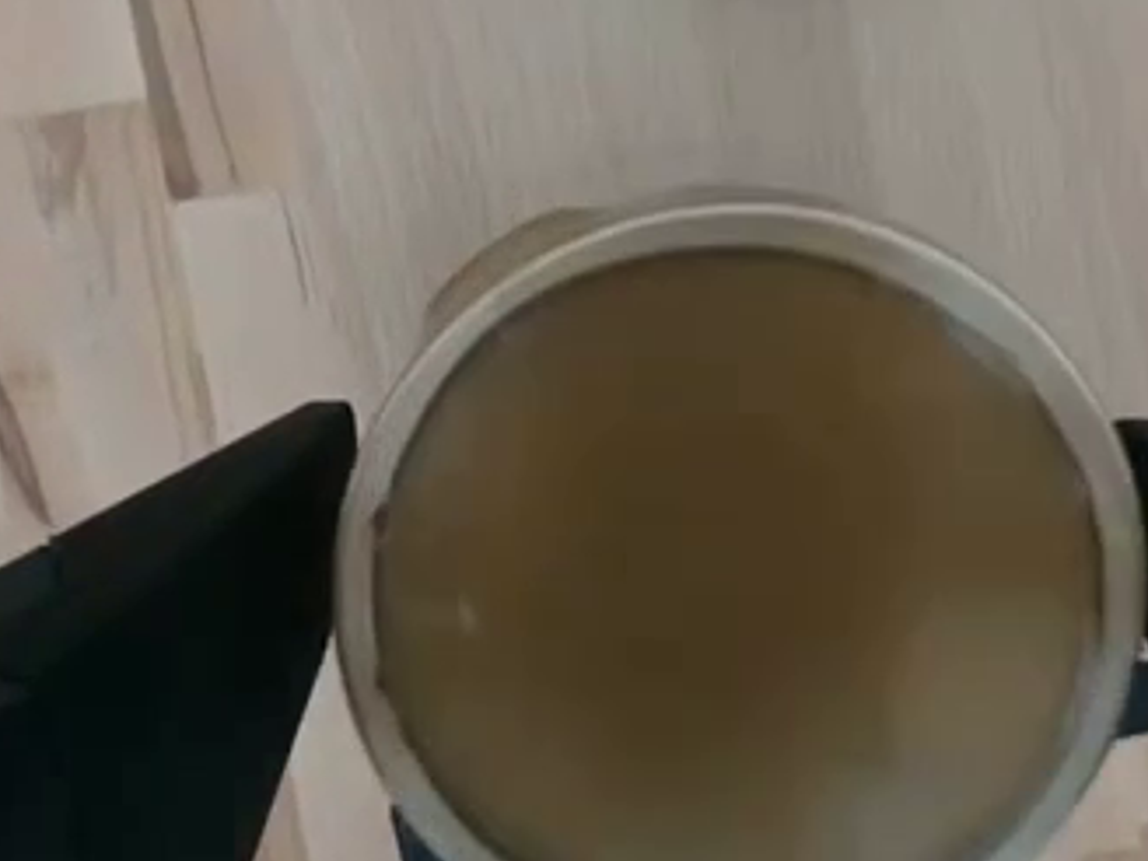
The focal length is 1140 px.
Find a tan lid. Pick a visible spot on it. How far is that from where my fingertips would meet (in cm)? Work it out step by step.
Where the fingertips would meet: pixel (742, 461), depth ≈ 10.9 cm
Tan lid: pixel (740, 547), depth ≈ 8.5 cm
Ahead = object depth - fingertip depth = 8.5 - 10.9 = -2.4 cm
Right of the fingertips ≈ -0.2 cm
Down from the fingertips ≈ 0.2 cm
Straight-line distance = √(ahead² + right² + down²) = √((-2.4)² + (-0.2)² + 0.2²) = 2.4 cm
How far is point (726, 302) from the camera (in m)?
0.082
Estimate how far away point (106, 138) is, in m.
0.335
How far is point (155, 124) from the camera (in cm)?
33.5
